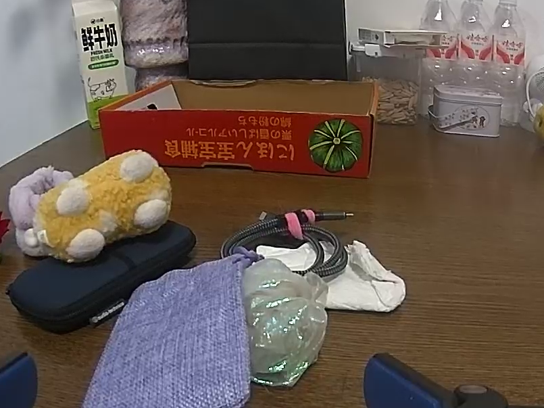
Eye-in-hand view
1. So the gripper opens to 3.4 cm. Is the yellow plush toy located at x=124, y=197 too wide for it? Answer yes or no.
yes
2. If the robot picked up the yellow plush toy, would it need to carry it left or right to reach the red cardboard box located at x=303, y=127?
right
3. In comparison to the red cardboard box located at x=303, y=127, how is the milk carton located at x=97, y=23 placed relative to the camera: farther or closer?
farther
